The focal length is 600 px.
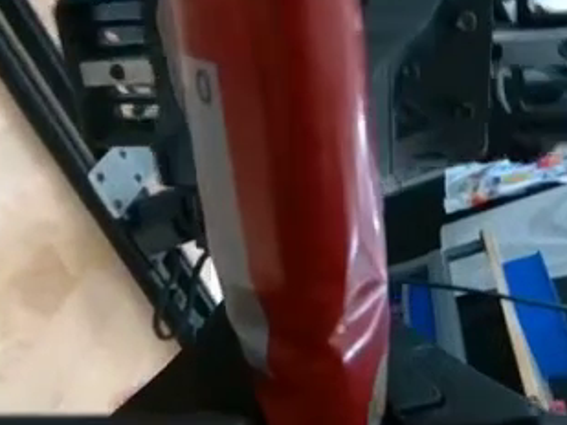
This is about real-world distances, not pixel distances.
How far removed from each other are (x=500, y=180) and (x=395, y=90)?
187.91 inches

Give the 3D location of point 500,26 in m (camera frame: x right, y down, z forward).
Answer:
(0.062, -0.054, 0.175)

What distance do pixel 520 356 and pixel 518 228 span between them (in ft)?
4.314

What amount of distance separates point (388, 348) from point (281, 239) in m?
0.025

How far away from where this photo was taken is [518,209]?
168.60 inches

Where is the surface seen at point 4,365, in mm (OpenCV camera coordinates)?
(-194, 107, 399)

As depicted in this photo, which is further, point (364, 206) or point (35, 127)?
point (35, 127)

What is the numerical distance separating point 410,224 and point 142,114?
4228mm

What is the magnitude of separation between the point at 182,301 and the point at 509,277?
3.216m

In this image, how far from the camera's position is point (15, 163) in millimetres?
469

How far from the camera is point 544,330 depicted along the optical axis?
10.723ft

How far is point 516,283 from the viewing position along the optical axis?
3.460 metres

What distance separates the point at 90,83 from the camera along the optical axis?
0.204 m

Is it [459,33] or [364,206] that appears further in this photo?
[459,33]

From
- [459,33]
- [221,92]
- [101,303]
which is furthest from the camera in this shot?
[101,303]

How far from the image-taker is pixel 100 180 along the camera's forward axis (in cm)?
53.5

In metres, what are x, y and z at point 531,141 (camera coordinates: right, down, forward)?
(0.073, -0.021, 0.183)

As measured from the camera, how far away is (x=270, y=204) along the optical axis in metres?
0.055

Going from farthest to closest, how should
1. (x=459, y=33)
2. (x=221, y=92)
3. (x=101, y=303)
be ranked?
(x=101, y=303) → (x=459, y=33) → (x=221, y=92)

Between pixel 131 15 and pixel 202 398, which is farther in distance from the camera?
pixel 131 15

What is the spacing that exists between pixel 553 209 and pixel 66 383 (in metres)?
4.297

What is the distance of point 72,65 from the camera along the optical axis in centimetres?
20.2

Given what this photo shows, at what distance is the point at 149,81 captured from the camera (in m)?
0.197
